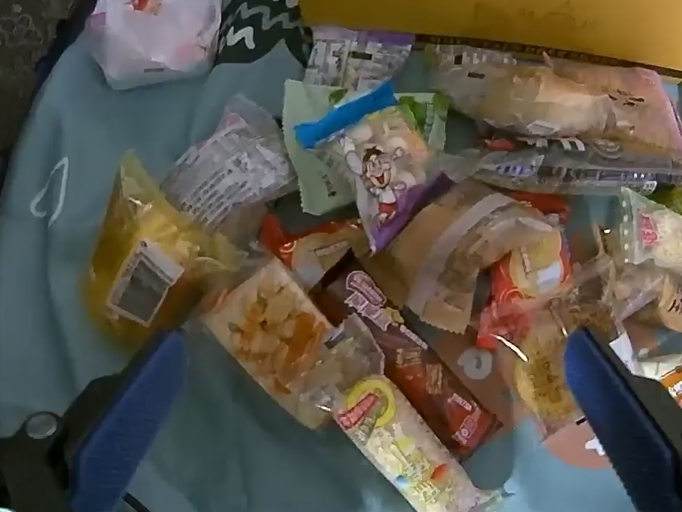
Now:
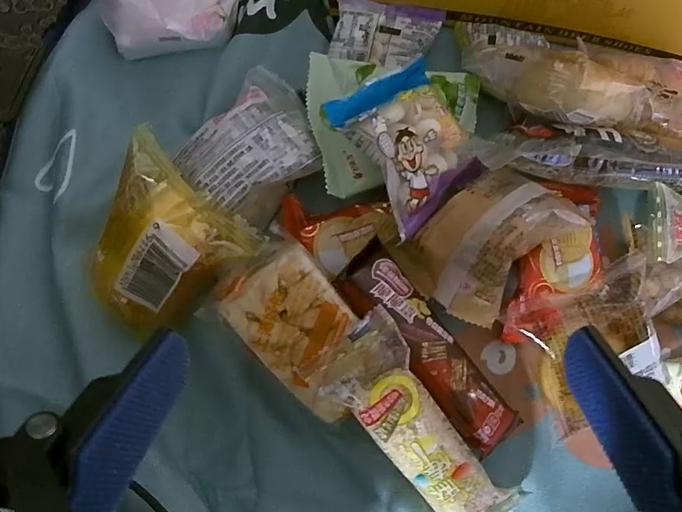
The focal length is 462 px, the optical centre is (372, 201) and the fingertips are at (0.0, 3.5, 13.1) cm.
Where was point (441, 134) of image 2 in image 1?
[408, 151]
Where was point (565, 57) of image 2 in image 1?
[525, 72]
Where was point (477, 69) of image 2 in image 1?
[444, 88]
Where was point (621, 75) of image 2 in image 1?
[583, 86]
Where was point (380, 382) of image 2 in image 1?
[357, 387]
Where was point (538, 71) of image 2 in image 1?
[500, 87]
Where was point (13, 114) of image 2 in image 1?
[8, 144]
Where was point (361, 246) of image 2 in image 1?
[336, 259]
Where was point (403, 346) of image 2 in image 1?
[378, 352]
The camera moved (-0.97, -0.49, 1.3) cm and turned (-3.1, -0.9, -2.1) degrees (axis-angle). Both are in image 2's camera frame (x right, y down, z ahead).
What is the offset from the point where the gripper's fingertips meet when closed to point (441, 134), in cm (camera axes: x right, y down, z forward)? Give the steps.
Match in image 1: (408, 151)
Lens distortion: small
Without the rotation = (408, 151) rotated by (3.1, 0.9, 2.1) degrees = (418, 127)
Shift in x = 418 − 441 = -23 px
Pixels from centre = 418 − 372 = 46 px
Depth = (focal length × move right − pixels from centre × move ahead) / shift = (462 × (-0.97) − 46 × 1.3) / (-23) = (-448.14 − 59.8) / (-23) = -507.94 / (-23) = 22.1 cm
Right of the camera = (x − centre x) × depth / focal length = (441 − 372) × 22.1 / 462 = 3.3 cm
Down from the camera = (y − centre y) × depth / focal length = (134 − 201) × 22.1 / 462 = -3.2 cm
From the fingertips = (right, down, depth) − fingertips = (3.3, -3.2, 22.1) − (0.0, 3.5, 13.1) = (3.3, -6.7, 9.0) cm
Would the fingertips close on that exact spot? no
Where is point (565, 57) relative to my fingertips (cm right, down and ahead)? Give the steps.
Match in image 1: (525, 72)
Lens distortion: too large to triangulate
Estimated depth ≈ 22.6 cm
Right of the camera ≈ 10.4 cm
Down from the camera ≈ -7.7 cm
From the fingertips = (right, down, depth) − fingertips = (10.4, -7.7, 22.6) − (0.0, 3.5, 13.1) = (10.4, -11.2, 9.5) cm
Would the fingertips close on that exact spot? no
